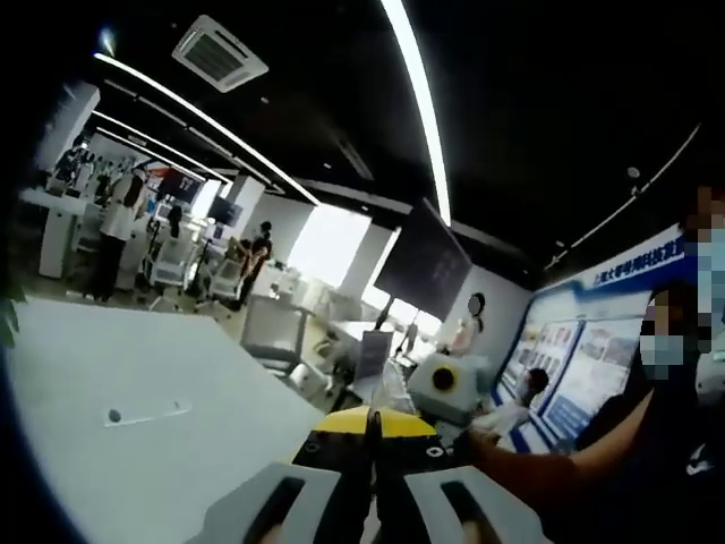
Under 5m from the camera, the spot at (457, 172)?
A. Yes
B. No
A.

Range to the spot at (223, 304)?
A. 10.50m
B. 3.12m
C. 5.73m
B.

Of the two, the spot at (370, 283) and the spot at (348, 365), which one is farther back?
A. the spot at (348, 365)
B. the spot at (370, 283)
B.

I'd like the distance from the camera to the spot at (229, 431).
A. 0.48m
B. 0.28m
A.

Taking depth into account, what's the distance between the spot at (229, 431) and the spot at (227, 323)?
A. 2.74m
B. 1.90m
A.

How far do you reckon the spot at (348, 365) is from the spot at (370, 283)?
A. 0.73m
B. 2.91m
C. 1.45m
B.

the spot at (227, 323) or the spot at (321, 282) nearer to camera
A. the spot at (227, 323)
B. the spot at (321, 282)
A.

